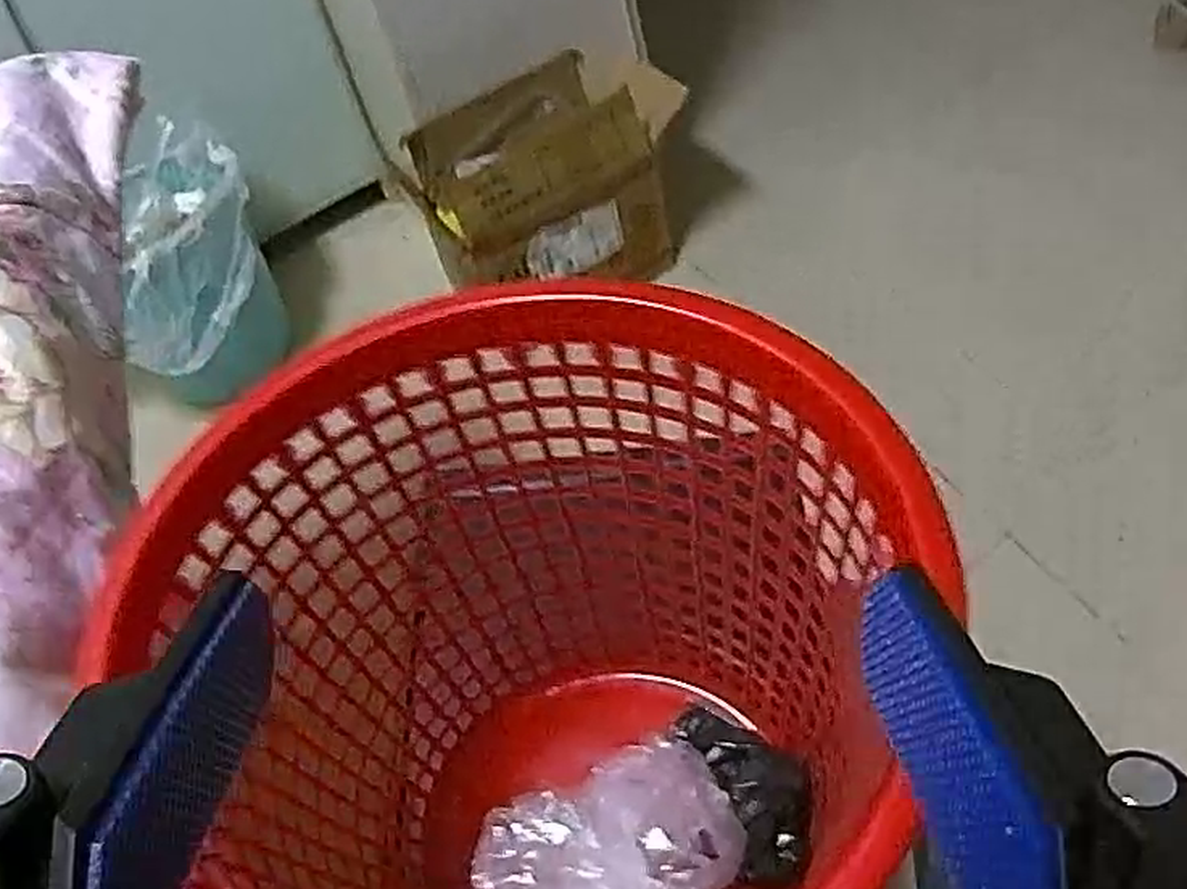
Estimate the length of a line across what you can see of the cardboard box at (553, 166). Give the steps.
Real size ≈ 29.2 cm
Opposite edges: (412, 172), (656, 162)
Size in the image = √((656 − 412)² + (172 − 162)²) = 244 px
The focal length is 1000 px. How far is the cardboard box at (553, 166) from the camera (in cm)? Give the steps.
Depth = focal length × real size ÷ size in the image = 1000 × 29.2 ÷ 244 = 119.7 cm
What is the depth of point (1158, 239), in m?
1.112
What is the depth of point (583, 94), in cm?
122.4
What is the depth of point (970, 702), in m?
0.085
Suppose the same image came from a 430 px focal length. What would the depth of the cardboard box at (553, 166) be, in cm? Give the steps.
Depth = focal length × real size ÷ size in the image = 430 × 29.2 ÷ 244 = 51.5 cm
